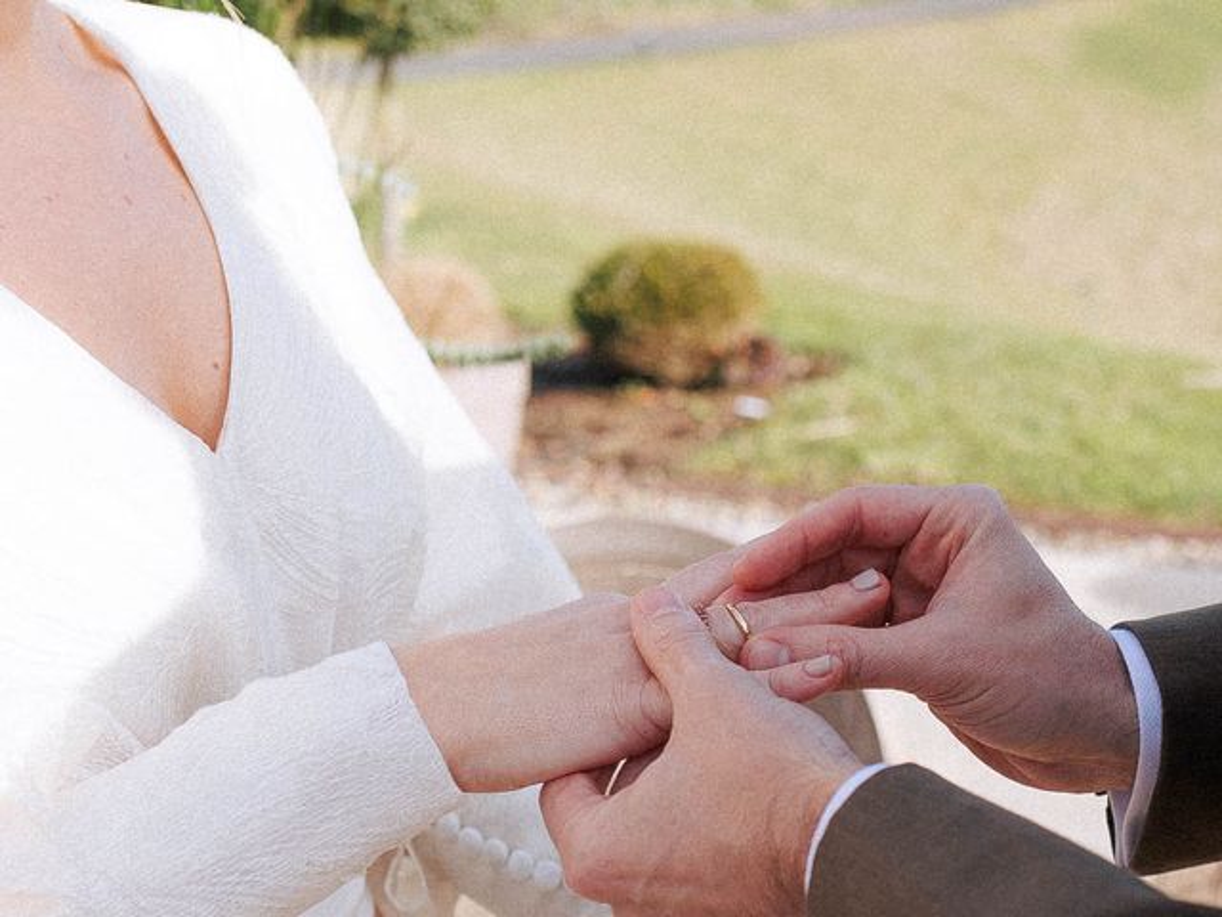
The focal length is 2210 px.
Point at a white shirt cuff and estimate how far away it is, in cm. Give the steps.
Location: (1146, 749)
Edge pixels: (1125, 866), (1140, 642)
Apparent span = sqrt((1140 - 1125)^2 + (866 - 642)^2) = 225 px
Physical span ≈ 8.5 cm
Depth = focal length * physical span / apparent span = 2210 * 8.5 / 225 = 83.5 cm
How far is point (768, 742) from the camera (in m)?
0.718
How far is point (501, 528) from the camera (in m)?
0.883
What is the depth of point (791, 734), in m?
0.723
